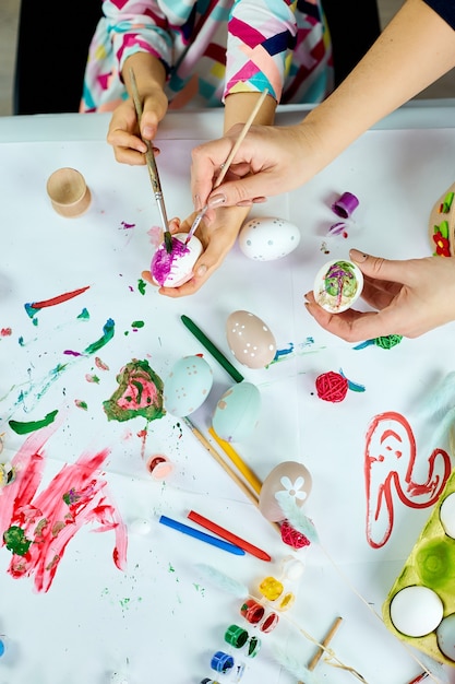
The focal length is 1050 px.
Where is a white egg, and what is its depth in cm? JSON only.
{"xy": [268, 238], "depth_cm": 98.9}
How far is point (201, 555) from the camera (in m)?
0.939
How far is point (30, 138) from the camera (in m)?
1.036
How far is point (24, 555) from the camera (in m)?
0.937
